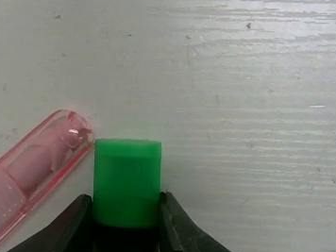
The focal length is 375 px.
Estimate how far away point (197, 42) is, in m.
0.14
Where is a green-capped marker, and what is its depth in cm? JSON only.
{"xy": [128, 180], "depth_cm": 12.9}
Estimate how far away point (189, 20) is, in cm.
14.2
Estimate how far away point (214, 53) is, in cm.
14.2
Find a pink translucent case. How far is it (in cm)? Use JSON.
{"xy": [10, 189], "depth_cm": 15.6}
